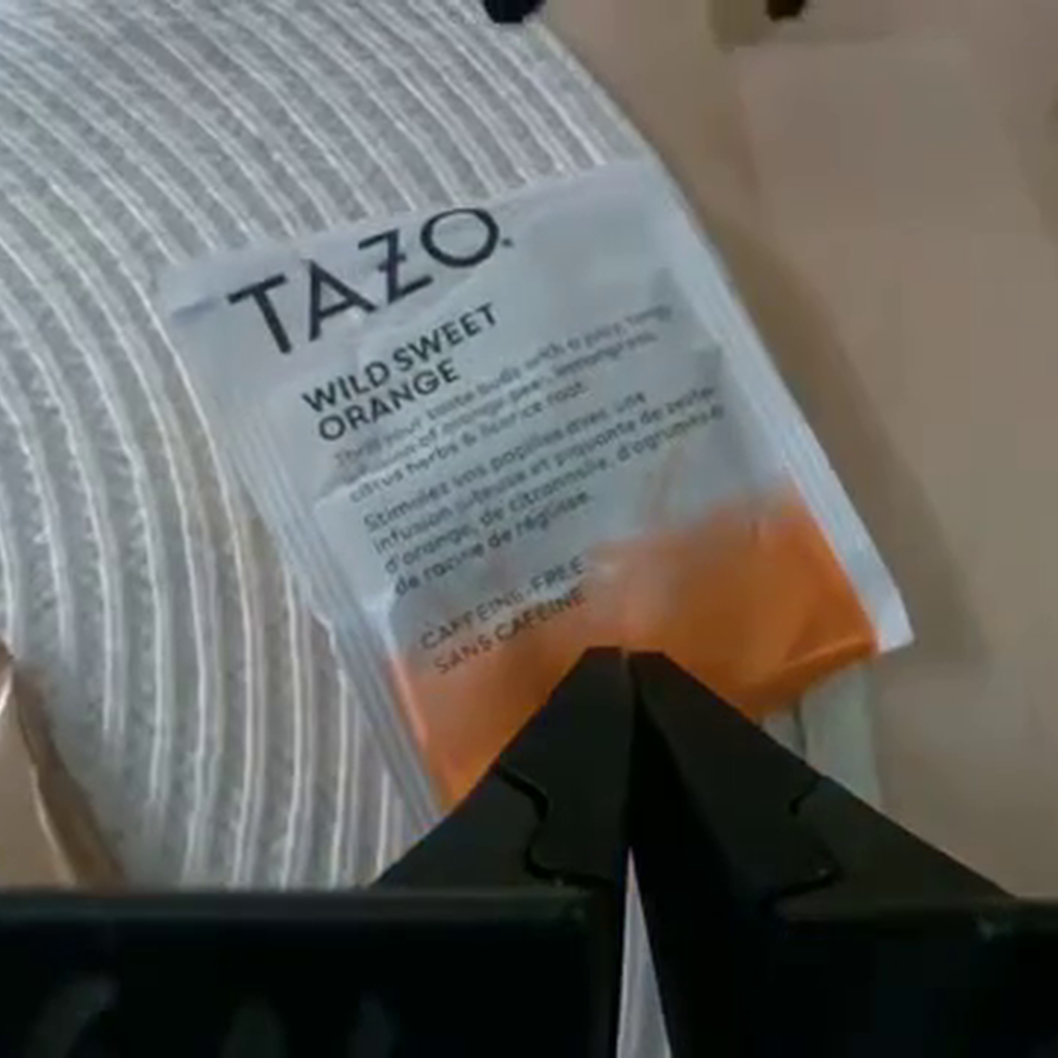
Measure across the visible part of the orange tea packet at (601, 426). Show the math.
True span ≈ 6.6 cm
Edge pixels: (303, 576), (763, 346)
Span in pixels = √((763 − 303)² + (576 − 346)²) = 514 px
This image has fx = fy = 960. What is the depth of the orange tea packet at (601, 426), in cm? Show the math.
Distance = focal length × true span ÷ span in pixels = 960 × 6.6 ÷ 514 = 12.3 cm
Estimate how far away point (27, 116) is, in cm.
13.1
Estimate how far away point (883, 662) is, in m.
0.118
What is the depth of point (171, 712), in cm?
10.7
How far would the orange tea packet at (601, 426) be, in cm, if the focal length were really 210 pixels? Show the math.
Distance = focal length × true span ÷ span in pixels = 210 × 6.6 ÷ 514 = 2.7 cm
